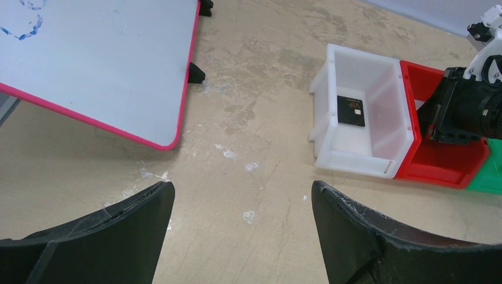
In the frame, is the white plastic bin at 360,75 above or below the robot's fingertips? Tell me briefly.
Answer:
In the frame, the white plastic bin at 360,75 is above the robot's fingertips.
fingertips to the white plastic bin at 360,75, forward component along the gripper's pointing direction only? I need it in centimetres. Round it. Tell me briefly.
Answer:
28 centimetres along the approach axis.
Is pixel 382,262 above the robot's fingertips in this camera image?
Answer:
No.
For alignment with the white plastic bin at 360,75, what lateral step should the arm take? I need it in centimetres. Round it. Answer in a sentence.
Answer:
That's 18 centimetres to the right.
